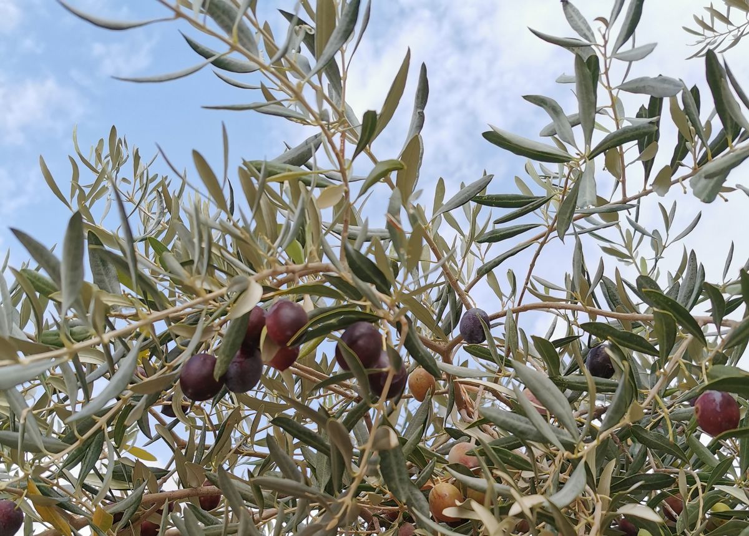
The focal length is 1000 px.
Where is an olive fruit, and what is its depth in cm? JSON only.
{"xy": [360, 344], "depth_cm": 44.1}
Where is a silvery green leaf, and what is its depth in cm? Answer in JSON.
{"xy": [169, 75], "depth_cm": 42.0}
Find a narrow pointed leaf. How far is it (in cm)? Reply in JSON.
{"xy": [527, 146], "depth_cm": 51.3}
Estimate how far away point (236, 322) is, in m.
0.421
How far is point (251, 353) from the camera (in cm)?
46.3
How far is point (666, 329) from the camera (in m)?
0.447
